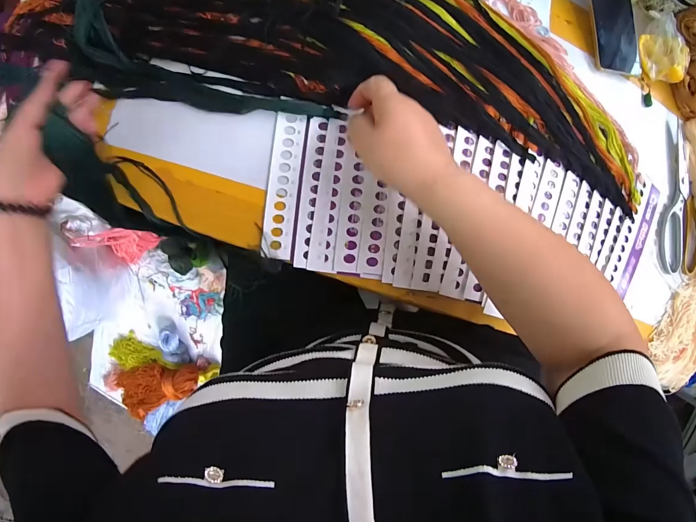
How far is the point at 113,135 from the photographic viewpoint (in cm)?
38.4

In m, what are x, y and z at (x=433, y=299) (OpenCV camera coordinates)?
(0.091, 0.041, 0.392)

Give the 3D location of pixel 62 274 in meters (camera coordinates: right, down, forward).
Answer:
(-0.691, 0.033, 0.716)

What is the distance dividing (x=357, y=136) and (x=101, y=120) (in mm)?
339

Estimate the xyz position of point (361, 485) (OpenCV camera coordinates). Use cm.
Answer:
(0.8, 13.5, 19.8)

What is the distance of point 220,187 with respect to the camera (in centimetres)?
38.6

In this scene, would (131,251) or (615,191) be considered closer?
(615,191)

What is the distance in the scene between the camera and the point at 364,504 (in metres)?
0.188

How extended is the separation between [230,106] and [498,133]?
0.293 meters

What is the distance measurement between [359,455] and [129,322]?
3.723ft

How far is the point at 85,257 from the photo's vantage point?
0.818 m

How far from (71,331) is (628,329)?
3.573 feet

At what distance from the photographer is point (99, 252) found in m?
0.876

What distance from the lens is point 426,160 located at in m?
0.284

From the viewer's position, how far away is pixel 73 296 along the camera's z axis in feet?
2.473

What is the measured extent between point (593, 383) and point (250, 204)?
1.178 ft

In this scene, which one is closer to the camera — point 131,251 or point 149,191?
point 149,191

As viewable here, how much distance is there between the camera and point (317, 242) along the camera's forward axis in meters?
0.386

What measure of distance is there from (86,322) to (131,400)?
0.423 metres

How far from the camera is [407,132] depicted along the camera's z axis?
0.958ft
